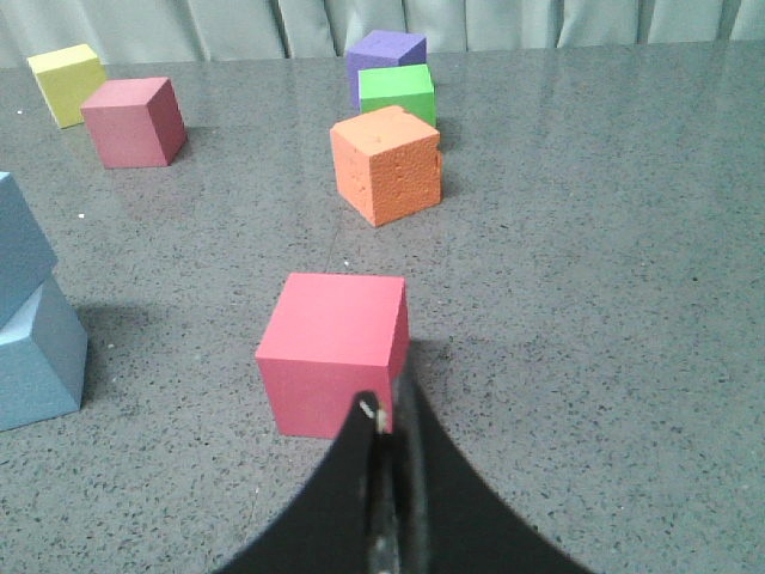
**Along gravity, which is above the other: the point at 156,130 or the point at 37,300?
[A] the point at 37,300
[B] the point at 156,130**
A

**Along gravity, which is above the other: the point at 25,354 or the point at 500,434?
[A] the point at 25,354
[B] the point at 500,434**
A

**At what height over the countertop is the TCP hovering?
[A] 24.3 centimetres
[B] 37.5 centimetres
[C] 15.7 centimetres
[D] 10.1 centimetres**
C

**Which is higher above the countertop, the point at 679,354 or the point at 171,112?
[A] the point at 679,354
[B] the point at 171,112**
B

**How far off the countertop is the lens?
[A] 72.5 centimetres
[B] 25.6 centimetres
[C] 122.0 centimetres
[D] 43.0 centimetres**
B

